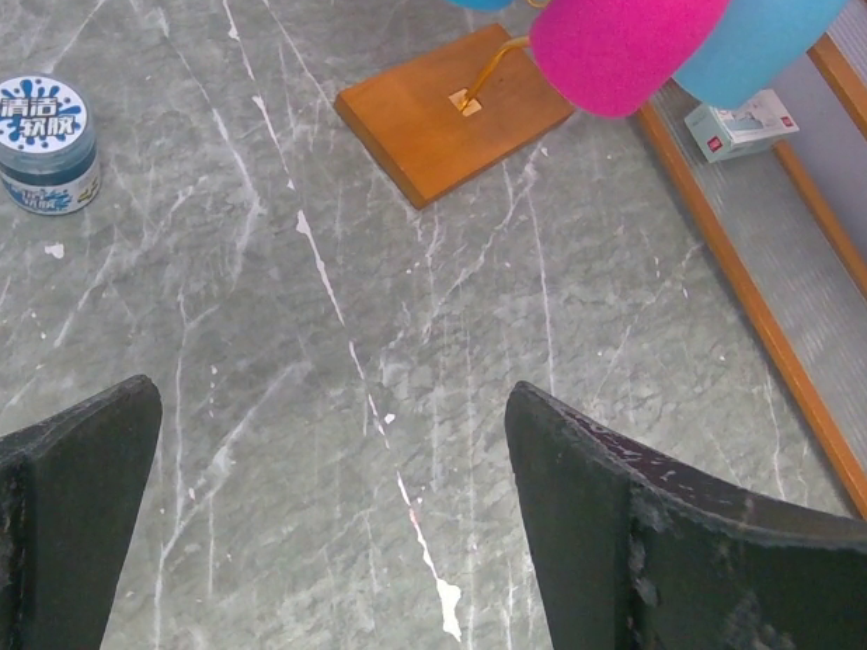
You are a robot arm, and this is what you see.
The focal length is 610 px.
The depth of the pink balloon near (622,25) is 306 millimeters.
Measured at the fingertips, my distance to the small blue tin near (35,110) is 325 millimeters.
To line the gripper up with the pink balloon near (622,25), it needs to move 140 millimeters right.
